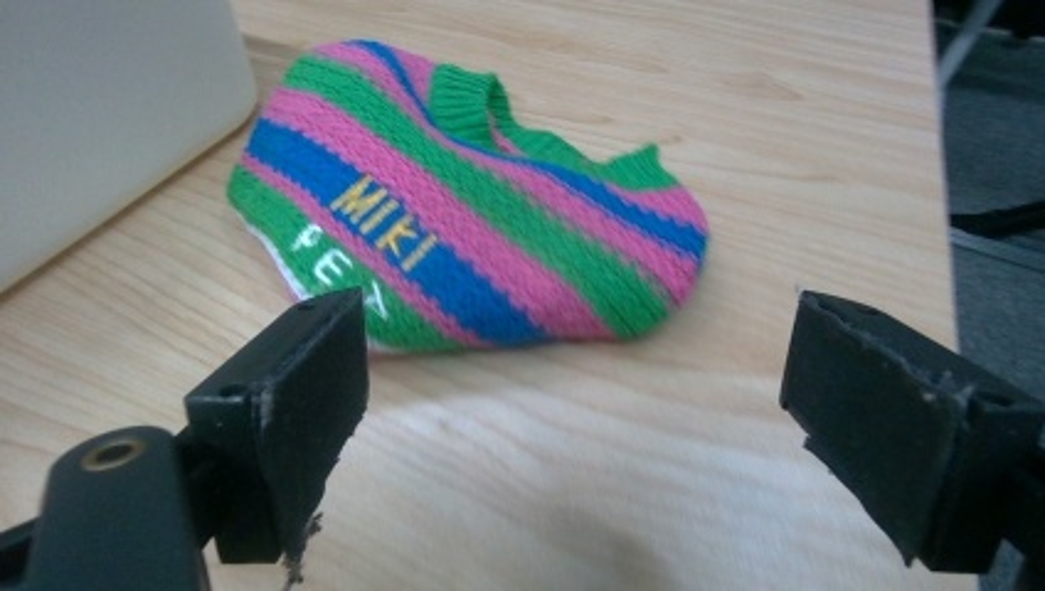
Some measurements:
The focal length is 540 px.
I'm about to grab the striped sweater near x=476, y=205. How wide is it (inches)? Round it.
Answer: Best guess: 6 in.
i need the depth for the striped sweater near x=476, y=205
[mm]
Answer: Maybe 159 mm.
